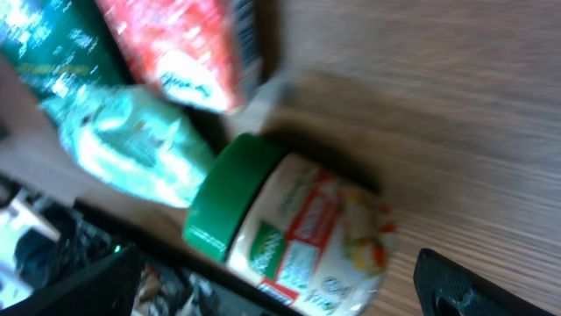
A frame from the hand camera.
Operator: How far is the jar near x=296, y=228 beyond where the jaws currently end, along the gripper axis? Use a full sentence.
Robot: For the fingertips to be even with the jar near x=296, y=228, the arm must advance 0.8 inches.
